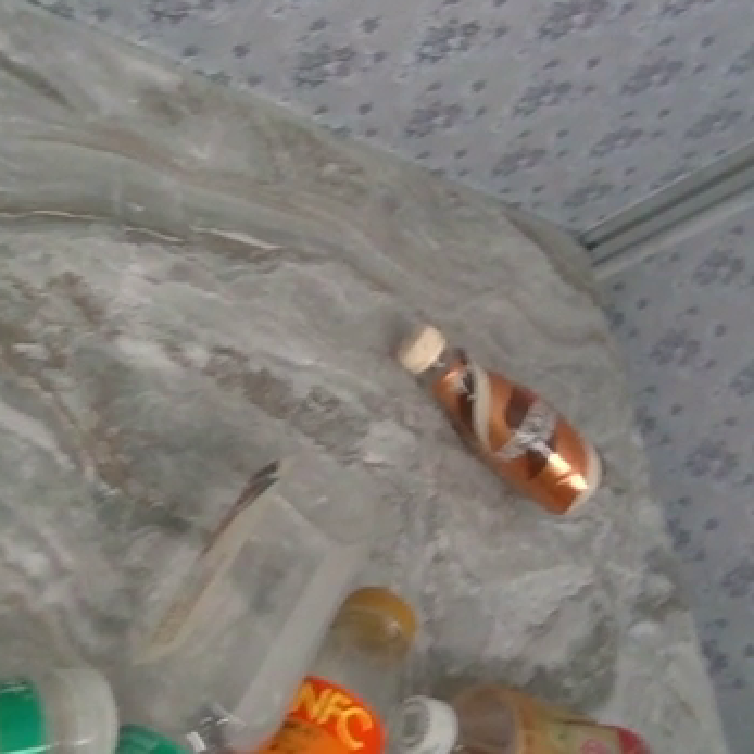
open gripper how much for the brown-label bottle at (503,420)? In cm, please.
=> 5.4 centimetres
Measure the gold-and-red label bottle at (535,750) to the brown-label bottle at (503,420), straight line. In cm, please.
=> 20.9 centimetres
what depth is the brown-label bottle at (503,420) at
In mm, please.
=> 566 millimetres
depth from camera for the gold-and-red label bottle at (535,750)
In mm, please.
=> 436 millimetres
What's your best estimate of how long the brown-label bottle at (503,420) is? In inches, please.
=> 6.5 inches
